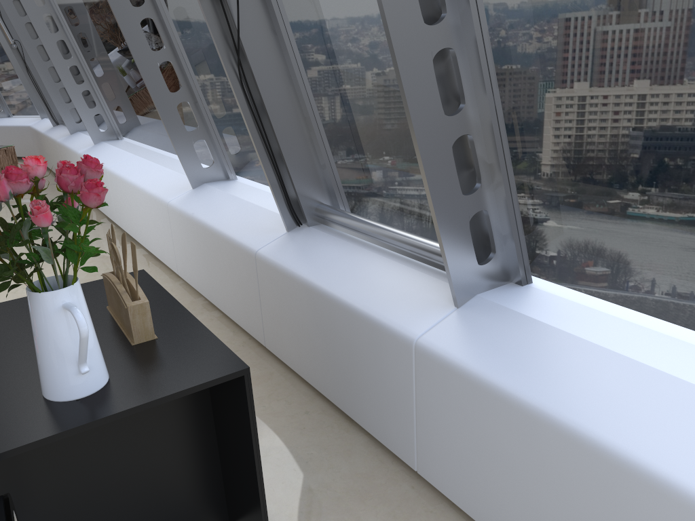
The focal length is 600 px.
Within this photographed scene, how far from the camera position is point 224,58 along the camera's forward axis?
2901mm

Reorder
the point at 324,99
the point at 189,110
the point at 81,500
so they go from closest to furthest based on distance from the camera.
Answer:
the point at 81,500
the point at 324,99
the point at 189,110

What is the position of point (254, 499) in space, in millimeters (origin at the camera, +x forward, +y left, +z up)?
(1786, 275, -710)

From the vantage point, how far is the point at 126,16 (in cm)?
401

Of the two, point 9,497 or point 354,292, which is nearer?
point 9,497

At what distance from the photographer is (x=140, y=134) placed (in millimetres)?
6496

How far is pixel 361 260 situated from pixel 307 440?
85 centimetres

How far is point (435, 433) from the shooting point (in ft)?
7.22

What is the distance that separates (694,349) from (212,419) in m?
1.52

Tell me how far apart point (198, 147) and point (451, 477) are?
3676 mm

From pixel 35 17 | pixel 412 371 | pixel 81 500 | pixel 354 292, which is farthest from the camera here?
pixel 35 17

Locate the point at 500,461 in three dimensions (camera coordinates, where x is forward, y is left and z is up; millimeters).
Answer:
(1927, -490, -644)

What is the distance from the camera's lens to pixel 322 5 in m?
2.54

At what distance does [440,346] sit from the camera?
211 cm

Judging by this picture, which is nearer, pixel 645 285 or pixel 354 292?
pixel 645 285

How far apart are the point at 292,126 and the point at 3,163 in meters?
8.70

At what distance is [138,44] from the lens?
4.09 metres

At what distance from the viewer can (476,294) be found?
2.30m

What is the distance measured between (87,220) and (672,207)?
1527mm

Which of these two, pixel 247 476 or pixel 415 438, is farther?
pixel 415 438

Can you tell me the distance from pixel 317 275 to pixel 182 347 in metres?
1.14

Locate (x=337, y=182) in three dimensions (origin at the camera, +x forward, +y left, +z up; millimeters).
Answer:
(3254, 53, 420)

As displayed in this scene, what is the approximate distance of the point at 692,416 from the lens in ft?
5.11
